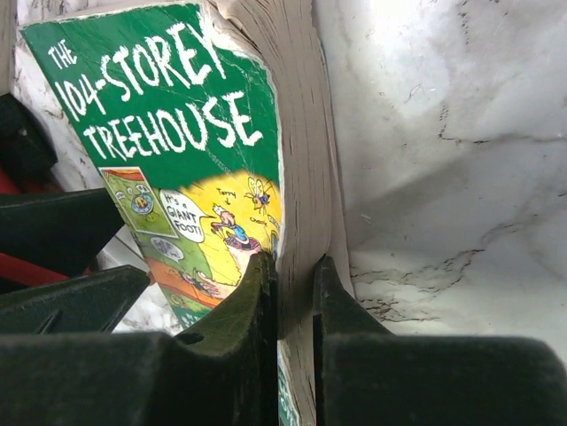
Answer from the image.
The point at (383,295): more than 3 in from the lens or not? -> yes
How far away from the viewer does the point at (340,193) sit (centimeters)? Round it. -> Approximately 14 cm.
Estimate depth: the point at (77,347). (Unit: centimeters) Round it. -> It's about 3 cm away.
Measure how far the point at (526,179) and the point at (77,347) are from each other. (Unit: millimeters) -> They're about 105 mm apart.
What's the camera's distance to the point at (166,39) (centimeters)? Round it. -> It's about 11 cm away.
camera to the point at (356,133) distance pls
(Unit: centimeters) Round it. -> Around 12 cm.
